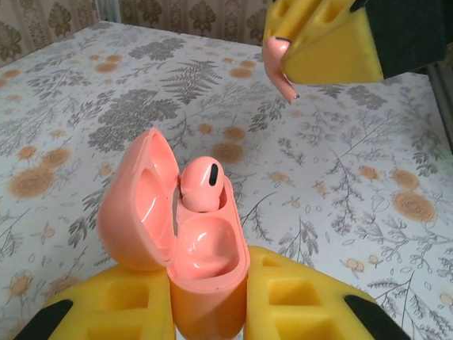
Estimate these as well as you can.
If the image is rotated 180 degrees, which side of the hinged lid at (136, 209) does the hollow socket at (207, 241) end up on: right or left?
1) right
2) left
2
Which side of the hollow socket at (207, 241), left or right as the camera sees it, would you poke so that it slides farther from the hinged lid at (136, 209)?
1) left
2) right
1
